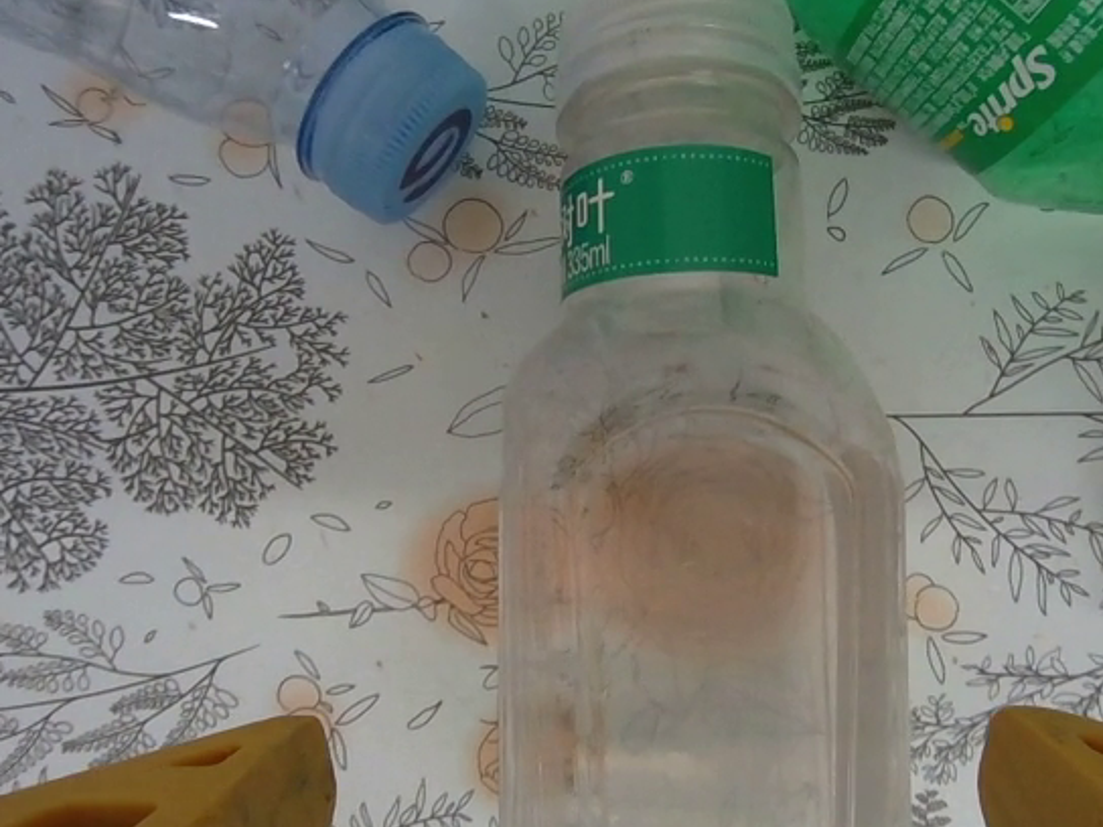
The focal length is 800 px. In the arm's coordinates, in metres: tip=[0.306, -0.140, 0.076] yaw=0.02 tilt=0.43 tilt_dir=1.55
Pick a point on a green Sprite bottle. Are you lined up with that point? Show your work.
Green Sprite bottle: pixel (1014, 71)
Going straight down, the gripper lands at: (651, 622)
Offset right in the picture: about 0.052 m
Offset up in the picture: about 0.086 m
Picture right, in the arm's axes = (cos(yaw), sin(yaw)) = (cos(0.02), sin(0.02)) = (1.000, 0.020)
Picture up, in the arm's axes = (-sin(yaw), cos(yaw)) = (-0.020, 1.000)
Move = offset right * picture right + offset up * picture up = 0.052 * (1.000, 0.020) + 0.086 * (-0.020, 1.000) = (0.050, 0.087) m
New position = tip + move = (0.306, -0.140) + (0.050, 0.087) = (0.356, -0.053) m
Length of the move = sqrt(0.050^2 + 0.087^2) = 0.100 m
Lined up (within 0.02 m)? 0.100 >= 0.02, so no
